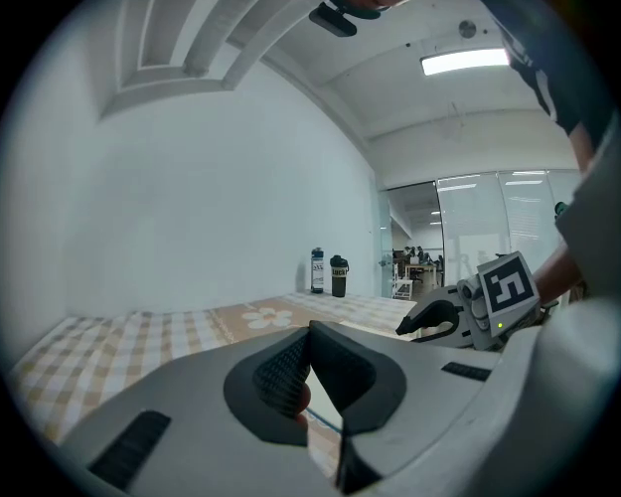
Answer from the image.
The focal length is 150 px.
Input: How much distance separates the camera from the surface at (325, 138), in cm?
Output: 116.7 cm.
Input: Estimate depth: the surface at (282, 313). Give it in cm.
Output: It's about 52.3 cm away.
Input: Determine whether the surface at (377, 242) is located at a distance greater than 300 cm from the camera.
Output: No
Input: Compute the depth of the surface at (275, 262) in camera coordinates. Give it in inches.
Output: About 29.9 in from the camera.
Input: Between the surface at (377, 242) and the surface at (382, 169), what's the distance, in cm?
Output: That's roughly 156.5 cm.
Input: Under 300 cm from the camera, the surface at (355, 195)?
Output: Yes
